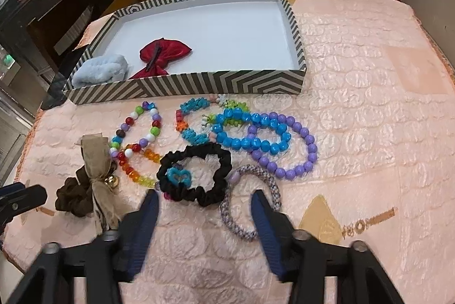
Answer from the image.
Q: For an observer way out past the red bow clip and the black scrunchie, facing the camera, which would be the foreground object, the red bow clip or the black scrunchie?
A: the red bow clip
Q: If the camera moved only as far as the red bow clip is away, would it still fall short of the black scrunchie?
A: no
